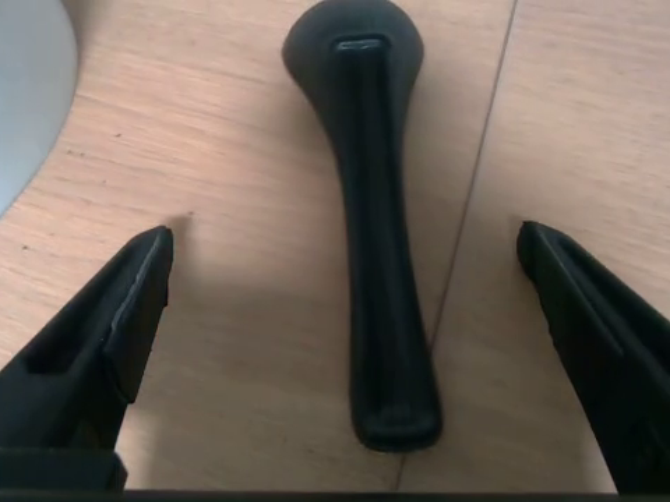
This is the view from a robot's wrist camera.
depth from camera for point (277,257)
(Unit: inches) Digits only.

5.4

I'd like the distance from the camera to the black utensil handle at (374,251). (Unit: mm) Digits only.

122

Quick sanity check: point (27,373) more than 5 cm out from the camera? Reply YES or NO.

YES.

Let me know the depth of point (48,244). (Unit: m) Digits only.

0.138

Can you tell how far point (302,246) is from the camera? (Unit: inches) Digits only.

5.4

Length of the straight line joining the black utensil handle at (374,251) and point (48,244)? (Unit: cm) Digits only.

10.1

